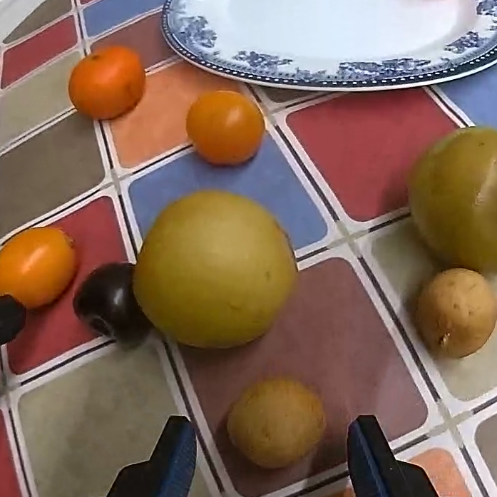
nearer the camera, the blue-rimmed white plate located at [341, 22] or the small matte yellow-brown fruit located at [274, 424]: small matte yellow-brown fruit
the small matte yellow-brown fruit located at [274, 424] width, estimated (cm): 2.6
